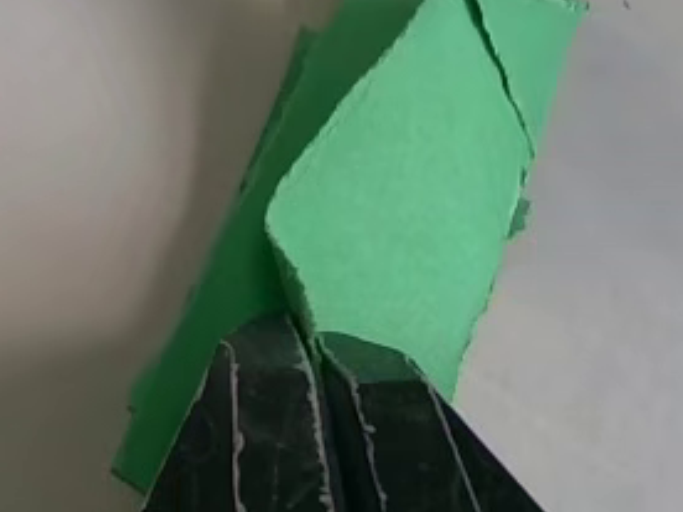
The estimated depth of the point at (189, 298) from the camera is 11 cm.
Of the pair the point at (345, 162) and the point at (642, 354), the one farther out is the point at (642, 354).
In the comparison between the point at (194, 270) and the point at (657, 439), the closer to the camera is the point at (194, 270).
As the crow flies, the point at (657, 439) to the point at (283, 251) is 8 cm.
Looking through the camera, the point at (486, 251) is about 13 cm away.
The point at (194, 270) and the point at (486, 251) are 4 cm apart.
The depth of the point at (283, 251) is 11 cm.
